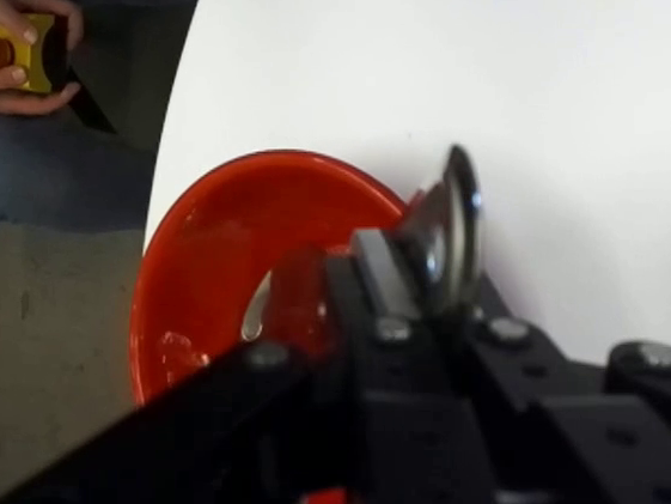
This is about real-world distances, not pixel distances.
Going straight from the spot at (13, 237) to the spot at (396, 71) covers 140.6 cm.
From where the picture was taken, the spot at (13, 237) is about 162.0 cm away.
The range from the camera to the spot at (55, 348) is 155.9 cm.
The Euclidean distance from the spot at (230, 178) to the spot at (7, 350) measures 144.1 cm.
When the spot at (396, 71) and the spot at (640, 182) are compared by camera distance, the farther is the spot at (396, 71).
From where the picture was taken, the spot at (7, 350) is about 164.2 cm away.
